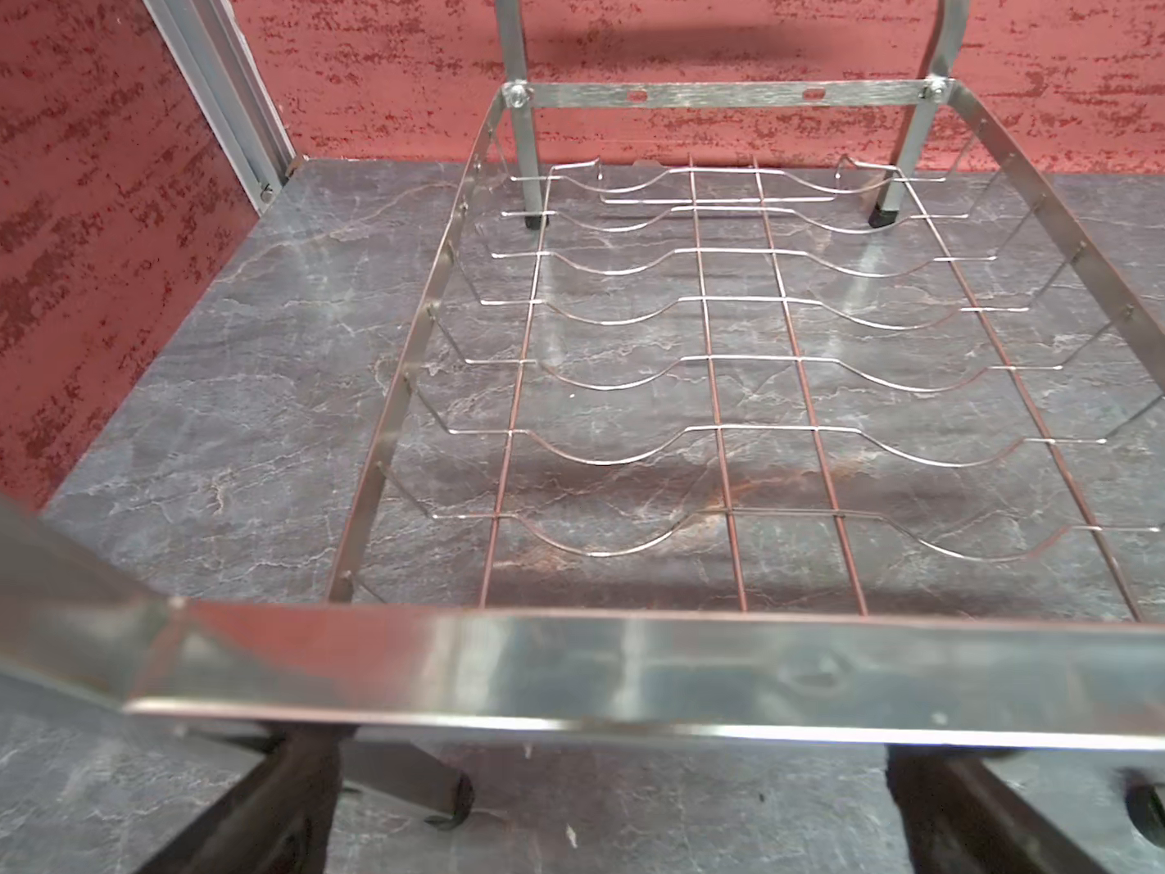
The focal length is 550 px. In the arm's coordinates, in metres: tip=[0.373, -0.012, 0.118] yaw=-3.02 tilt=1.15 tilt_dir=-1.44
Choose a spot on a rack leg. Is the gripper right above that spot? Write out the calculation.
Rack leg: at (917, 130)
Where the gripper would land: (609, 750)
Error right in the image ~ 0.172 m
Error up in the image ~ 0.292 m
Image right, in the arm's axes = (cos(yaw), sin(yaw)) = (cos(-3.02), sin(-3.02)) = (-0.993, -0.121)
Image up, in the arm's axes = (-sin(yaw), cos(yaw)) = (0.121, -0.993)
Move = error right * image right + error up * image up = 0.172 * (-0.993, -0.121) + 0.292 * (0.121, -0.993) = (-0.135, -0.311) m
Goal = tip + move = (0.373, -0.012) + (-0.135, -0.311) = (0.238, -0.323) m
Distance to move = sqrt((-0.135)**2 + (-0.311)**2) = 0.339 m
Lined up (within 0.02 m)? 0.339 >= 0.02, so no
